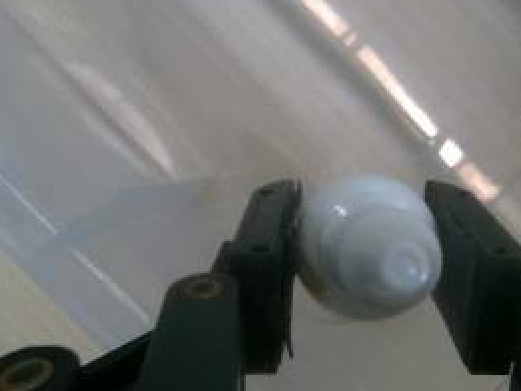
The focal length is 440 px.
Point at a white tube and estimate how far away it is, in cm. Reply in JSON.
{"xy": [369, 245], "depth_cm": 7.6}
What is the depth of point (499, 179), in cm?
19.4
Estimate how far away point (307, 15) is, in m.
0.188
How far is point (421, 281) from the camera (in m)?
0.074
